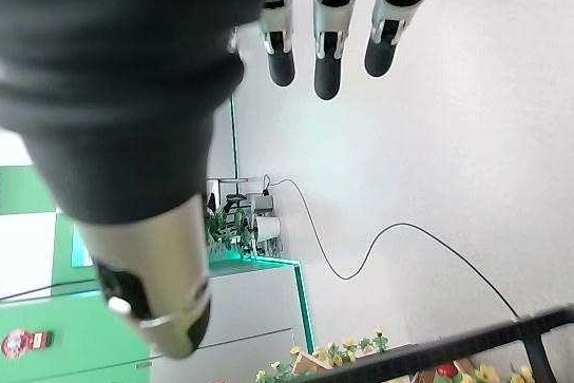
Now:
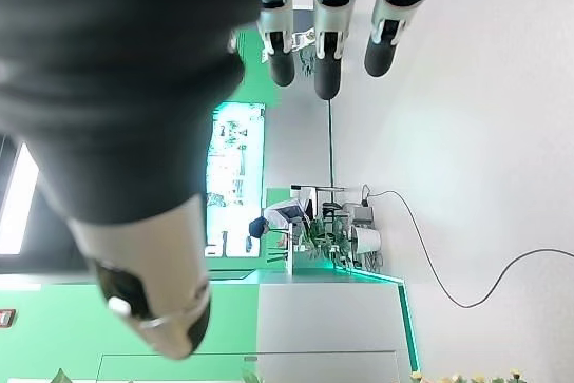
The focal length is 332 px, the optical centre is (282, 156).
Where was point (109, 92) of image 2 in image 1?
on the gripper
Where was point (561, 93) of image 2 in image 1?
[407, 92]
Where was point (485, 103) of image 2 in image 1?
[356, 99]
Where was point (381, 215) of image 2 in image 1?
[280, 203]
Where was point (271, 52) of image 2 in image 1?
on the gripper
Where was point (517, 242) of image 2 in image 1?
[380, 219]
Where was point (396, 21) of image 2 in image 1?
on the gripper
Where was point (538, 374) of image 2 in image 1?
[397, 328]
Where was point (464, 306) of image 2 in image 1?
[345, 278]
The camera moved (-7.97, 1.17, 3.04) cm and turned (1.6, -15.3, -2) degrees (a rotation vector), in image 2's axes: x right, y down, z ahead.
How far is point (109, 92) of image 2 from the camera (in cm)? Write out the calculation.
In image 1: it moves with the camera, so can't triangulate
Depth by eye ≈ 4.9 cm
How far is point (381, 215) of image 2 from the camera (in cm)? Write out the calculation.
In image 1: (280, 203)
Lens distortion: small
Without the rotation = (280, 203) rotated by (-1.6, 15.3, 2) degrees = (369, 216)
Parallax in x = 369 - 381 = -12 px
Pixels from centre = 369 - 282 = 87 px
Depth = (focal length · move right - pixels from centre · move ahead) / parallax = (332 · (-7.97) - 87 · 3.04) / (-12) = (-2646.04 - 264.48) / (-12) = -2910.52 / (-12) = 242.5 cm
